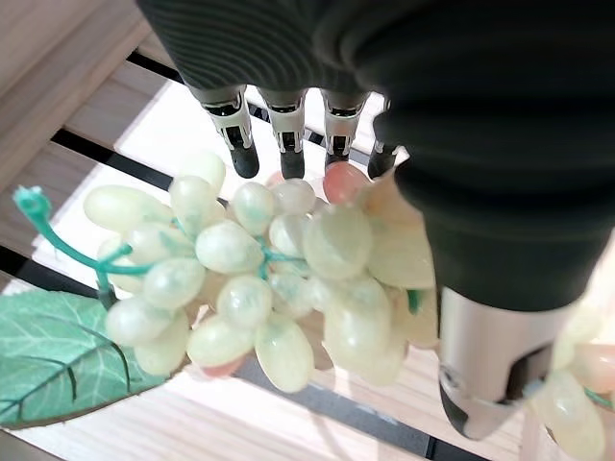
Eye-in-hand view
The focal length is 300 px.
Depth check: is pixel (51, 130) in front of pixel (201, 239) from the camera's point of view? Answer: no
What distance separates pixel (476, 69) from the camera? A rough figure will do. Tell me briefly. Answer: That's 4cm.
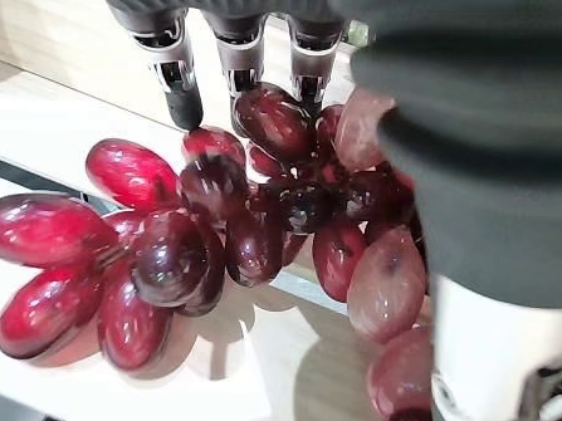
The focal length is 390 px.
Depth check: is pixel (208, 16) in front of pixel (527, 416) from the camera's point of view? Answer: no
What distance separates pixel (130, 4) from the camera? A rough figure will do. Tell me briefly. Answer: That's 9cm.
